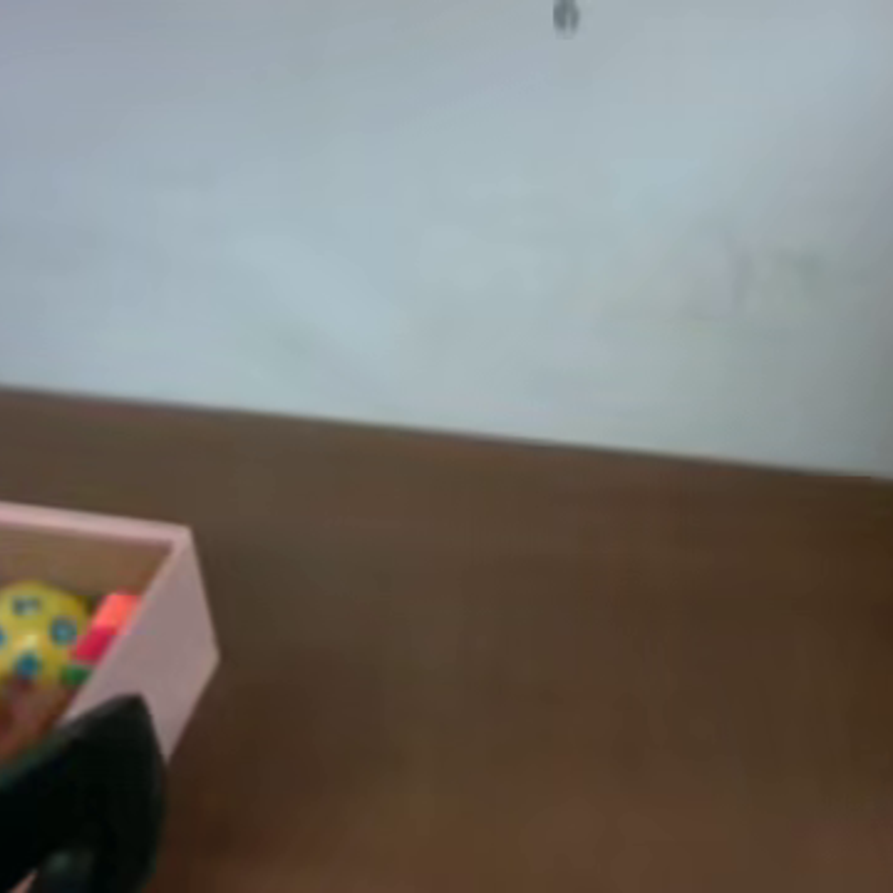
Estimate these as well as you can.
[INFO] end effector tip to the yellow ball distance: 41.0 centimeters
